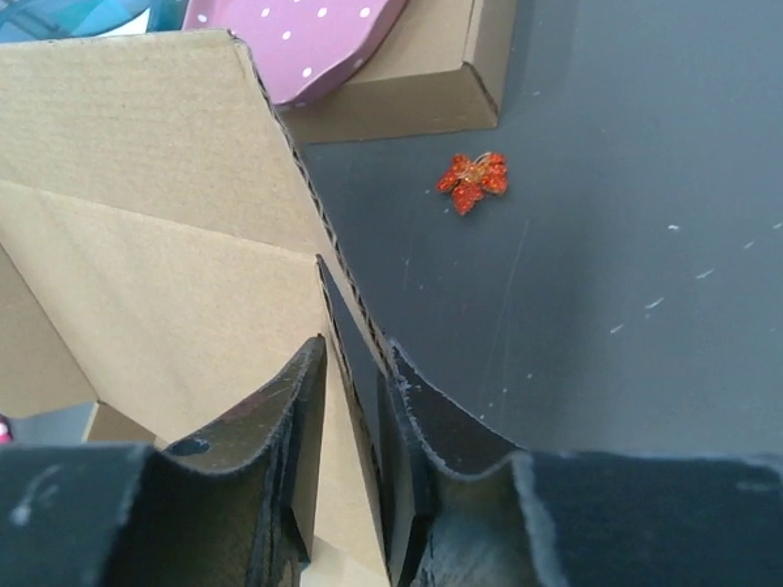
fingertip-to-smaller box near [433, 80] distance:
0.208 m
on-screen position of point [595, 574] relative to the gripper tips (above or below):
below
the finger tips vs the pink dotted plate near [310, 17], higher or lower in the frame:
lower
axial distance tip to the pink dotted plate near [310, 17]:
0.273 m
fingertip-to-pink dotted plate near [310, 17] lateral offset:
0.032 m left
